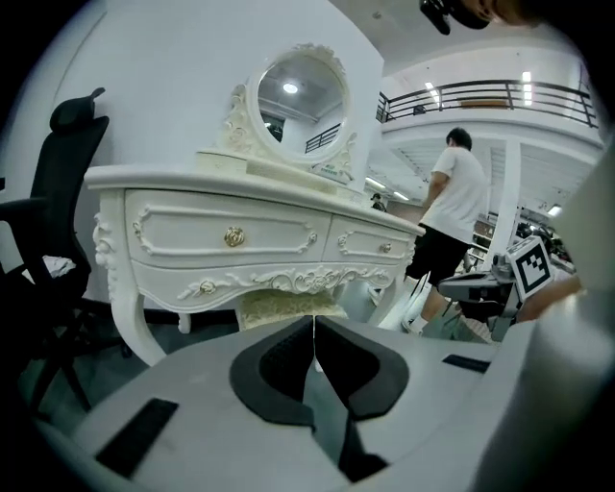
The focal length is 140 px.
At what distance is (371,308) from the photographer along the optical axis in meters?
1.197

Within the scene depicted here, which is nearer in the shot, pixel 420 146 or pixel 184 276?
pixel 184 276

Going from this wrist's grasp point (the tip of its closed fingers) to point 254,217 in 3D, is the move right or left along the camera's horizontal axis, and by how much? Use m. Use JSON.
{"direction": "left", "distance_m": 0.102}

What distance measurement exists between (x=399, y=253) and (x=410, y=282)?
6.710 feet

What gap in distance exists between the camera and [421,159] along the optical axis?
2.823 metres

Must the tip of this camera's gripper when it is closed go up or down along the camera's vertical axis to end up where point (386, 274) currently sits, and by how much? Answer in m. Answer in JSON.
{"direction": "down", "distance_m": 0.045}

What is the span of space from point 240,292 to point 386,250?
404 mm

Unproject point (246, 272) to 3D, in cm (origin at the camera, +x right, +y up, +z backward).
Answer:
(-12.1, -4.9, -25.6)

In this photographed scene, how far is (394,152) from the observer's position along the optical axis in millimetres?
2751

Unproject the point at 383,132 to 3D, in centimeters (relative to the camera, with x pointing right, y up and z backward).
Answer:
(152.8, 240.5, -239.4)

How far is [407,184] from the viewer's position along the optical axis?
4.387 meters

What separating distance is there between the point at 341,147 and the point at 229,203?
685mm

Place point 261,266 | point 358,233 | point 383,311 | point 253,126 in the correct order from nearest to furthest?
point 261,266 → point 358,233 → point 253,126 → point 383,311

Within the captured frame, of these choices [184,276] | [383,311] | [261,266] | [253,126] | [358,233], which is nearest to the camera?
[184,276]

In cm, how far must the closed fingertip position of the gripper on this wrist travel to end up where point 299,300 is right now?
38.6

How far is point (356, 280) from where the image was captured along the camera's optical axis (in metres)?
0.429

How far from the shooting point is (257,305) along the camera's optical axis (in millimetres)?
401

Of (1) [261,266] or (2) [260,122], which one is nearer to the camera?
(1) [261,266]

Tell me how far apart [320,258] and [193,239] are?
261 millimetres

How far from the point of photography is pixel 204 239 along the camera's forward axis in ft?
0.630

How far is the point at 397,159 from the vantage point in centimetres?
297.7

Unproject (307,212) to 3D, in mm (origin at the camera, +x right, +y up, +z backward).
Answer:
(-6, 66, -282)

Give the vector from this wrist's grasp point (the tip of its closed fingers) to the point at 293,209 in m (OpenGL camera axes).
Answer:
(-0.040, 0.123, -0.153)

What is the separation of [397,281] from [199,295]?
2.228ft

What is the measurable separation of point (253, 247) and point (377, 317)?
0.702 m

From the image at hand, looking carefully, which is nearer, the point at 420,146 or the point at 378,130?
the point at 420,146

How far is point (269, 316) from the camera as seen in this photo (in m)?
0.374
